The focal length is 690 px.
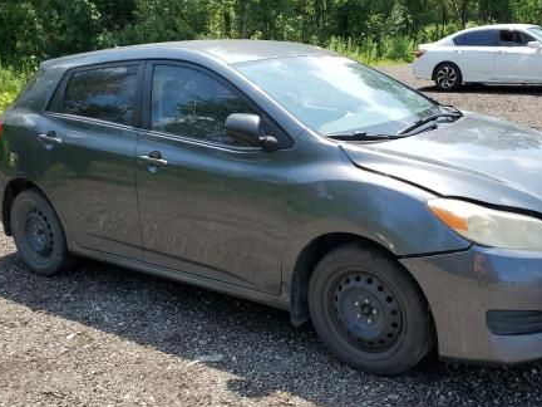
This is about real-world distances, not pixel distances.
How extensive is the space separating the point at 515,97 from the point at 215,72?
1154 centimetres

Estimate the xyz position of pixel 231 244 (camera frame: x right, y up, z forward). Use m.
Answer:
(-0.23, -0.24, 4.16)

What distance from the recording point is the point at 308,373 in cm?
382

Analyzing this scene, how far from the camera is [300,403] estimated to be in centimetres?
354

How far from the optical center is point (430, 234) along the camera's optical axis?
3330 millimetres

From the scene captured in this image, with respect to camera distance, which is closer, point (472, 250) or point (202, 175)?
point (472, 250)

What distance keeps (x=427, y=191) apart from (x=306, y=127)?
0.87m

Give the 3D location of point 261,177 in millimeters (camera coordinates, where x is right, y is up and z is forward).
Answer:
(-53, 147, 3975)

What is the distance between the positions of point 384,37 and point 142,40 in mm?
13017

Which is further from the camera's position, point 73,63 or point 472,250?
point 73,63

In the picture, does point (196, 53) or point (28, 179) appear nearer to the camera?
point (196, 53)

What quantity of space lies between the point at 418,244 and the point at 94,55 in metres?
3.01

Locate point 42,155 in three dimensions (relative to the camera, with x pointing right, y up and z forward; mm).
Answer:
(-1693, 359, 5231)

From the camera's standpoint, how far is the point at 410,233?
3.38 m

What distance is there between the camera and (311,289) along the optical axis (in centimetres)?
386

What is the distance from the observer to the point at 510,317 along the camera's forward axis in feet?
10.7

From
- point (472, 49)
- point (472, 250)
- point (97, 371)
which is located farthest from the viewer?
point (472, 49)

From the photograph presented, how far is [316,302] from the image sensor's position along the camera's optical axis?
3860 mm

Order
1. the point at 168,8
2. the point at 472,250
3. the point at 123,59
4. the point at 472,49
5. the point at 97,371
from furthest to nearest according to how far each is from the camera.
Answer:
the point at 168,8 → the point at 472,49 → the point at 123,59 → the point at 97,371 → the point at 472,250

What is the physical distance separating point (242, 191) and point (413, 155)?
3.30 ft

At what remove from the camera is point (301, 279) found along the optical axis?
3936 millimetres

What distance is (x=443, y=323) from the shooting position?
3.37 m

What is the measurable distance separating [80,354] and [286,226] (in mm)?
1502
